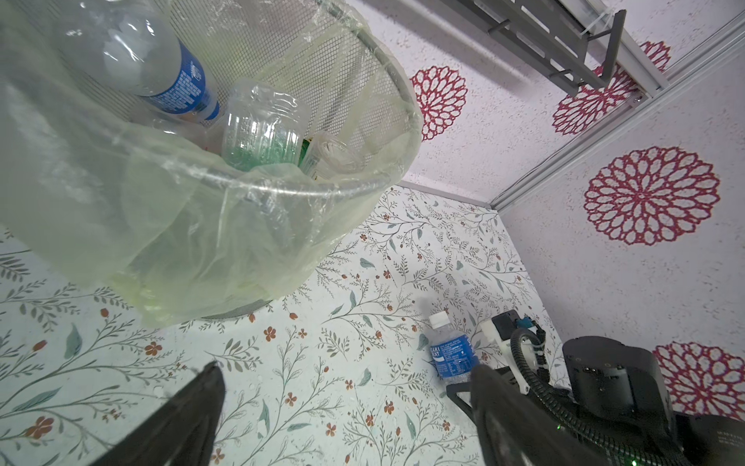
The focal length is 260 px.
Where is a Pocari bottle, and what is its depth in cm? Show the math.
Position in the image: (451, 350)
Endpoints: (431, 355), (469, 339)
Apparent span = √((469 - 431)² + (355 - 339)²) = 41 px
True span ≈ 6.2 cm
Depth = focal length × true span / apparent span = 260 × 6.2 / 41 = 39.3 cm
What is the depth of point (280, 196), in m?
0.120
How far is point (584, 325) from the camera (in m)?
0.639
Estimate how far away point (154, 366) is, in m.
0.279
